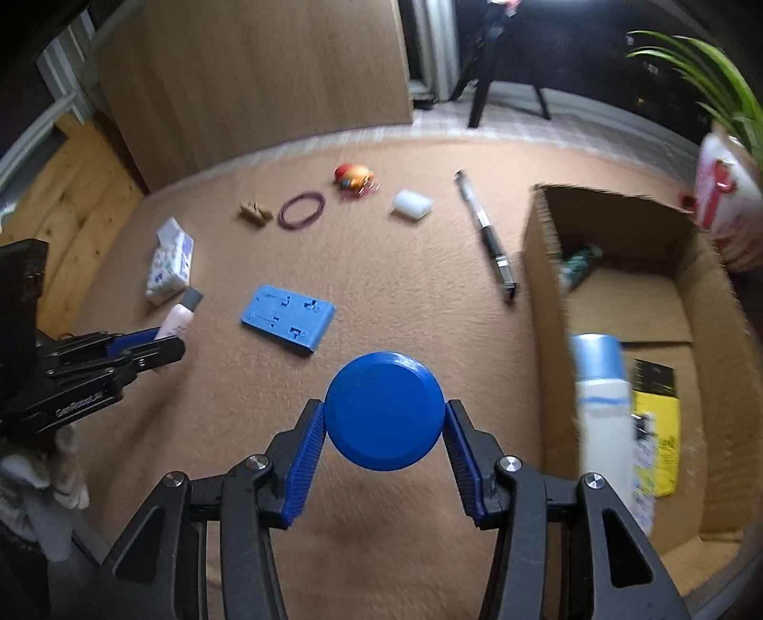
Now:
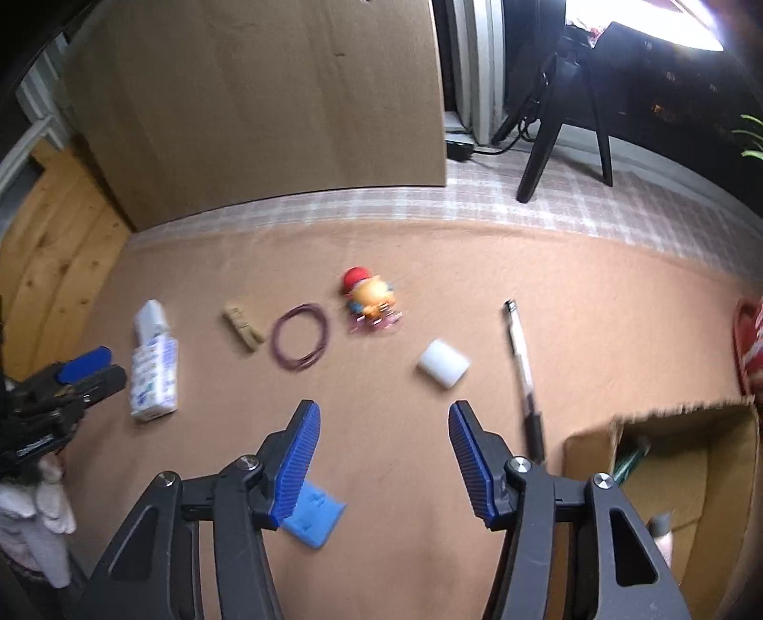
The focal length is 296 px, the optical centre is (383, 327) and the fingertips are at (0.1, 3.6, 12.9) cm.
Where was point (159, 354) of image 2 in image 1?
[179, 243]
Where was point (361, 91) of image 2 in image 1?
[347, 61]
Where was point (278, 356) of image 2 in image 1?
[284, 223]
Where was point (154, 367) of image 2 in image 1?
[174, 252]
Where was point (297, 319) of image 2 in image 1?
[299, 201]
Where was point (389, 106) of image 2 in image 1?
[367, 71]
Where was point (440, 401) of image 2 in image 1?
[412, 228]
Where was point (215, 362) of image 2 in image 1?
[229, 242]
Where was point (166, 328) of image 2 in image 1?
[185, 232]
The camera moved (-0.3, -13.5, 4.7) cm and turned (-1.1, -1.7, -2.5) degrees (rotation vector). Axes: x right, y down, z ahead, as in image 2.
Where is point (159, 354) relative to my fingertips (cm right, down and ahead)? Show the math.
In image 1: (179, 243)
Lens distortion: too large to triangulate
Estimated depth ≈ 22.1 cm
Right of the camera ≈ -21.4 cm
Down from the camera ≈ 2.5 cm
From the fingertips = (right, down, depth) − fingertips = (-21.4, 2.5, 22.1) − (0.1, 3.6, 12.9) = (-21.5, -1.1, 9.2) cm
Between the fingers? no
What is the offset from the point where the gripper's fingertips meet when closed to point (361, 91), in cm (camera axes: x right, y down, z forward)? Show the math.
In image 1: (347, 61)
Lens distortion: too large to triangulate
Estimated depth ≈ 20.5 cm
Right of the camera ≈ -2.0 cm
Down from the camera ≈ -21.6 cm
From the fingertips = (right, down, depth) − fingertips = (-2.0, -21.6, 20.5) − (0.1, 3.6, 12.9) = (-2.1, -25.2, 7.6) cm
Between the fingers? no
